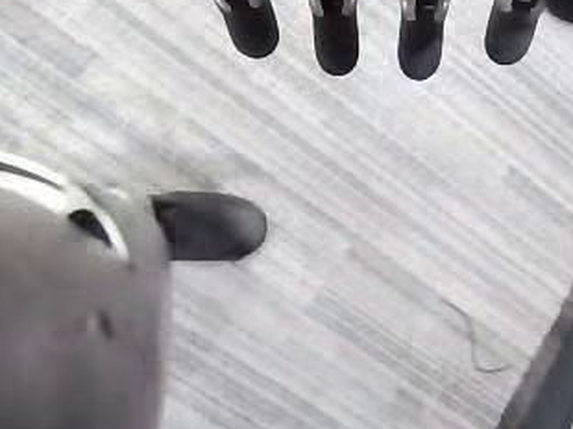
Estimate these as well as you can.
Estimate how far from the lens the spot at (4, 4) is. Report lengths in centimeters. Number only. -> 56.0
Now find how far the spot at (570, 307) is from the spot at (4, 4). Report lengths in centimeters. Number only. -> 64.3
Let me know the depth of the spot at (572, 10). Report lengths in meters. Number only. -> 0.066
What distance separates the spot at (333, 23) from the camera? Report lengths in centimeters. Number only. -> 16.3
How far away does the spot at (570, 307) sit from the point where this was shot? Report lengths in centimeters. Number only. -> 59.9
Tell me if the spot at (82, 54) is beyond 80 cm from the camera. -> No.
